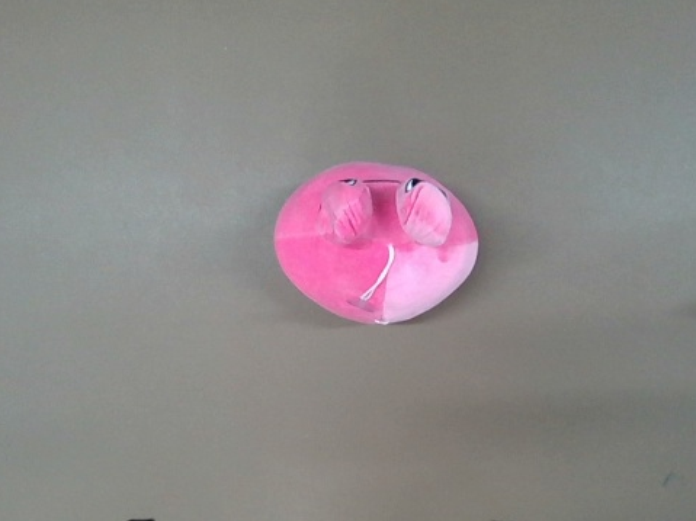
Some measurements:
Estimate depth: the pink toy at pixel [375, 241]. 0.466 m
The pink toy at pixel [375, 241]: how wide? 0.159 m
